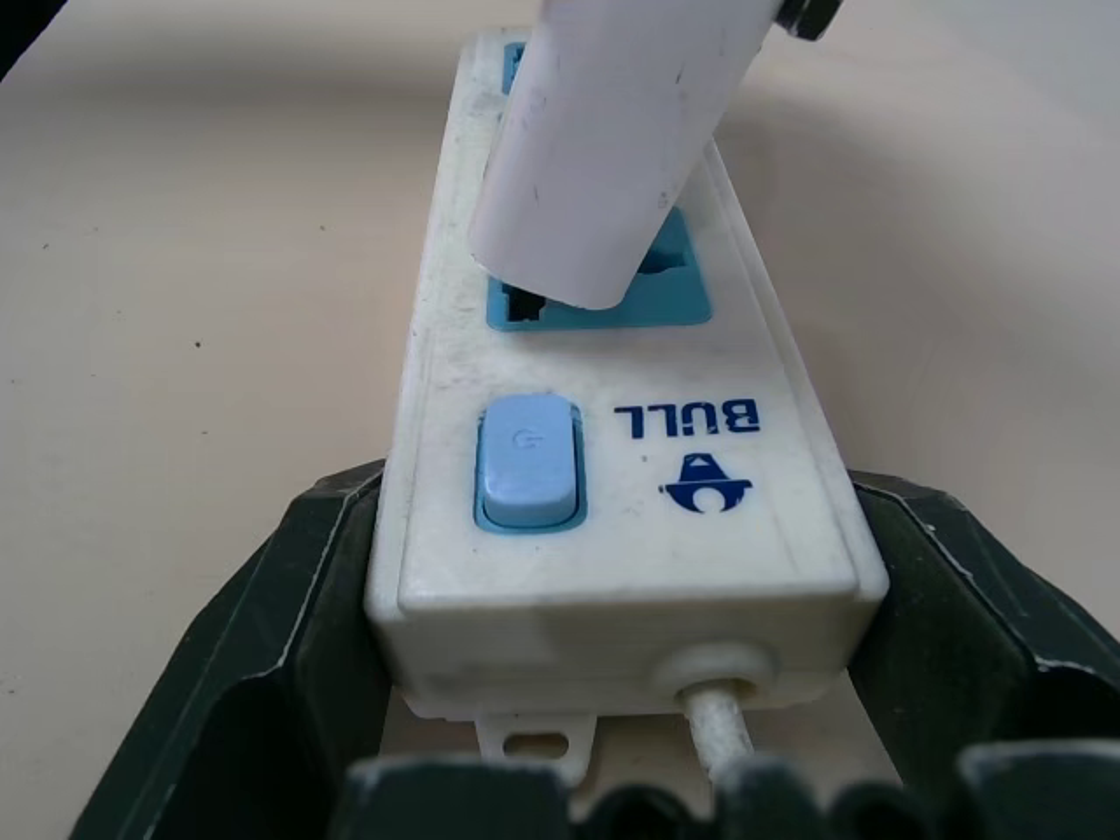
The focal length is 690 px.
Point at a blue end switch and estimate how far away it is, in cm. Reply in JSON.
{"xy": [527, 445], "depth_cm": 7.8}
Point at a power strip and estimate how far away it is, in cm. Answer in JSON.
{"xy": [639, 534], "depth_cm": 7.4}
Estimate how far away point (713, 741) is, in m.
0.074
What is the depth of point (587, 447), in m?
0.082
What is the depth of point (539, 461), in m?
0.077
